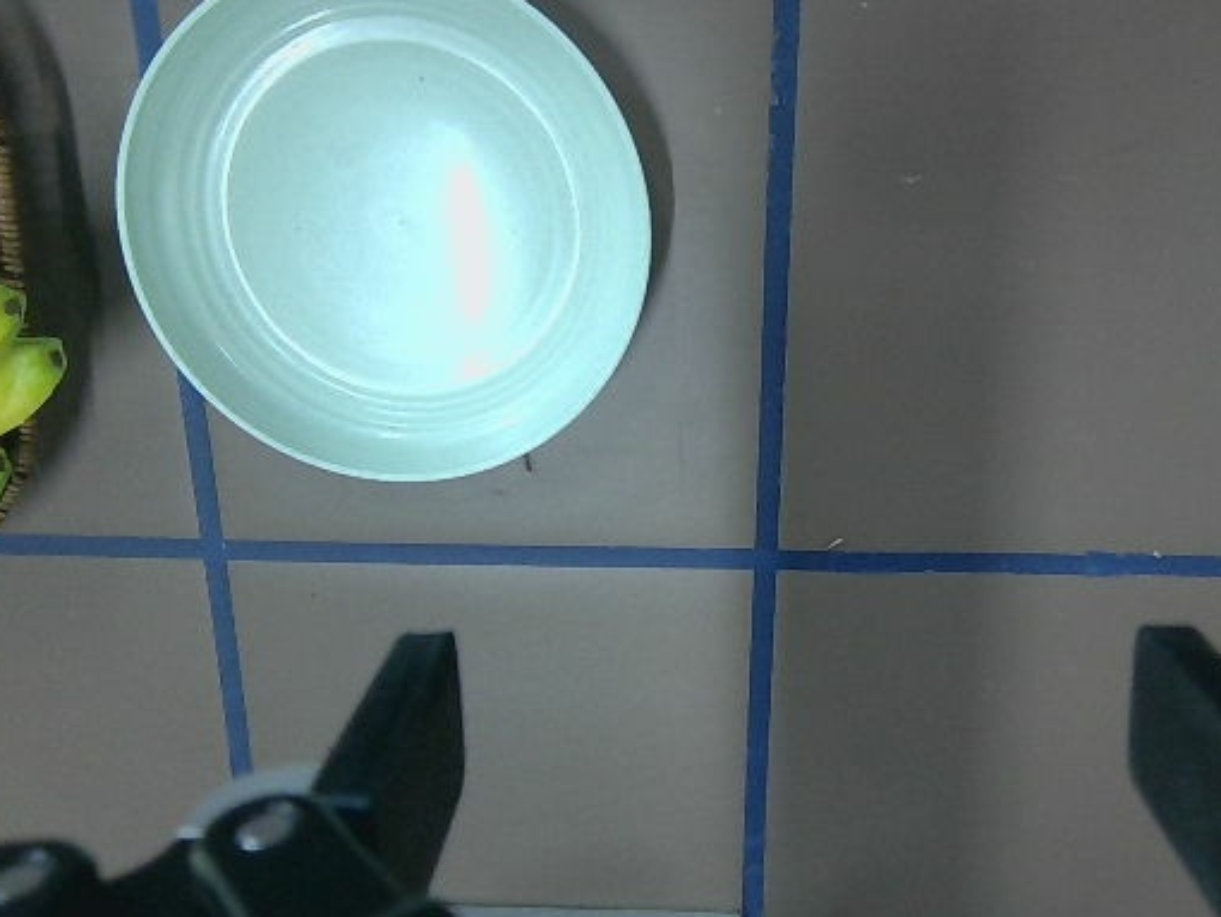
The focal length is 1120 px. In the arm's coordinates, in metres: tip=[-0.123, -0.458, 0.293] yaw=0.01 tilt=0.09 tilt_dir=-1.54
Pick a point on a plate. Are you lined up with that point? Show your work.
Plate: at (389, 228)
Going straight down, the gripper lands at: (757, 262)
Error right in the image ≈ -0.141 m
Error up in the image ≈ 0.016 m
Image right, in the arm's axes = (cos(yaw), sin(yaw)) = (cos(0.01), sin(0.01)) = (1.000, 0.010)
Image up, in the arm's axes = (-sin(yaw), cos(yaw)) = (-0.010, 1.000)
Move = error right × image right + error up × image up = -0.141 × (1.000, 0.010) + 0.016 × (-0.010, 1.000) = (-0.141, 0.015) m
Target = tip + move = (-0.123, -0.458) + (-0.141, 0.015) = (-0.264, -0.443) m
Distance to move = √((-0.141)² + 0.015²) = 0.142 m
Lined up (within 0.02 m)? 0.142 ≥ 0.02, so no
